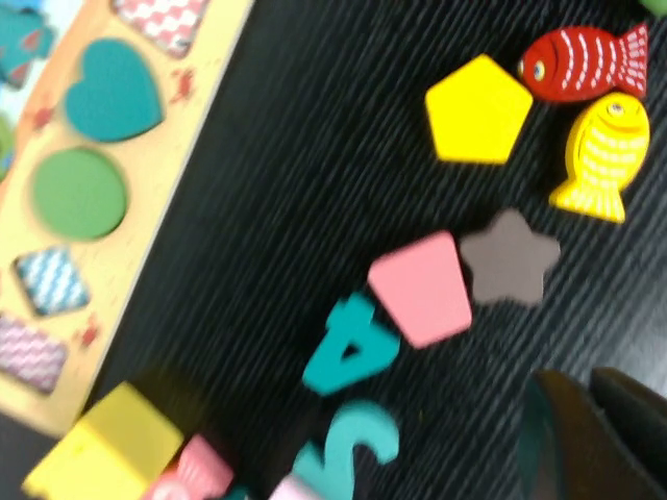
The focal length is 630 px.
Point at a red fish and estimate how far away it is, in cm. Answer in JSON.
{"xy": [582, 64], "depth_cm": 20.6}
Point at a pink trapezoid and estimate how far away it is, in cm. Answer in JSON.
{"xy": [421, 288], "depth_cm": 22.5}
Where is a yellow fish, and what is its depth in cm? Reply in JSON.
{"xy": [598, 155], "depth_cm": 20.7}
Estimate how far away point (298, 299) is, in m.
0.240
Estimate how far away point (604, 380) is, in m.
0.108
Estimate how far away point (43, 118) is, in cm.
23.7
